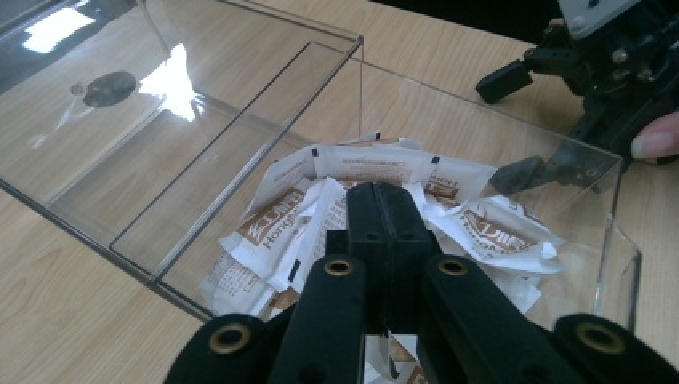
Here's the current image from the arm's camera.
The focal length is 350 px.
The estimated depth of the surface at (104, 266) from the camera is twenty-three centimetres.
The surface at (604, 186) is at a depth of sixteen centimetres.
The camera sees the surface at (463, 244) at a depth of fifteen centimetres.
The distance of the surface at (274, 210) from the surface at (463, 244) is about ten centimetres.
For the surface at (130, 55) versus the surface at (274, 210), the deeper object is the surface at (130, 55).
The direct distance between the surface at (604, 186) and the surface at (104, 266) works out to thirty centimetres.
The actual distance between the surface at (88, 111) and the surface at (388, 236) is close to thirty-four centimetres.
